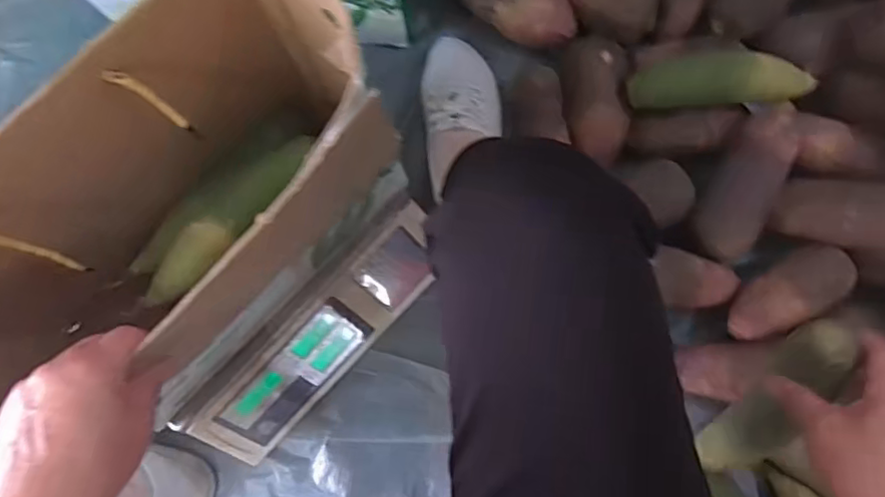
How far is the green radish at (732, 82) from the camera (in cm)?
64.5
